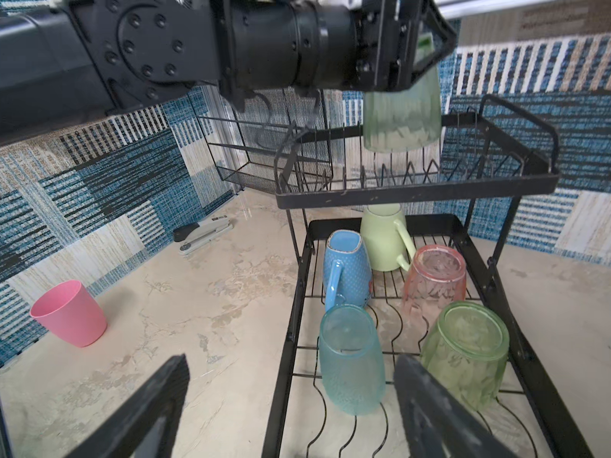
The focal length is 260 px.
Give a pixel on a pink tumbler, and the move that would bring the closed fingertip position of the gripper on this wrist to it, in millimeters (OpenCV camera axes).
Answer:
[436,278], offset (175, 10, 255)

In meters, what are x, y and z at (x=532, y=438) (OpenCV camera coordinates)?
(0.250, 0.217, 0.304)

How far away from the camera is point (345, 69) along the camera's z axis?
227mm

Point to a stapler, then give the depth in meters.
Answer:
(201, 234), 0.663 meters

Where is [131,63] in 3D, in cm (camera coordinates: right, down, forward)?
(-11.3, -10.0, 15.8)

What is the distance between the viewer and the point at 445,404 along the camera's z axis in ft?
0.239

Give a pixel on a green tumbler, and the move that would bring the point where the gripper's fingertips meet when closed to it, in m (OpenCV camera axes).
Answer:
(467, 353), offset (0.170, 0.069, 0.181)

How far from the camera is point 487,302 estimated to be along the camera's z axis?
392 millimetres

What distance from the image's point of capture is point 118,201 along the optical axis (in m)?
0.639

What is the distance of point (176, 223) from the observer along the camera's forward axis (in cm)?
78.4

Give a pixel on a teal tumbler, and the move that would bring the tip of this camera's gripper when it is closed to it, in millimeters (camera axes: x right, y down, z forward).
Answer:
[350,365], offset (50, 79, 170)

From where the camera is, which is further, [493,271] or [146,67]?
[493,271]

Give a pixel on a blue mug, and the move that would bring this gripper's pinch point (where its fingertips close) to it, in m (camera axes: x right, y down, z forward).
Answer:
(348,265), offset (0.067, 0.001, 0.290)

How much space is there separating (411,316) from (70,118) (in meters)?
0.454

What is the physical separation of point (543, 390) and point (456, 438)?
33.6 cm

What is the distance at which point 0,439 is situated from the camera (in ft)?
1.203

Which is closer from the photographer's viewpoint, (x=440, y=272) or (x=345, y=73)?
(x=345, y=73)

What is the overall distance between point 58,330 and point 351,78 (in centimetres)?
59.7

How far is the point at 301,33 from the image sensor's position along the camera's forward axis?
0.651 ft

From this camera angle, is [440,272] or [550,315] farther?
[550,315]

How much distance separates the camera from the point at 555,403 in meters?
0.283

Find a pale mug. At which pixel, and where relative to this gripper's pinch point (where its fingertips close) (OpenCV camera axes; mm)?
(379, 237), offset (132, -36, 359)

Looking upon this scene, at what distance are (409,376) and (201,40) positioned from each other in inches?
8.17
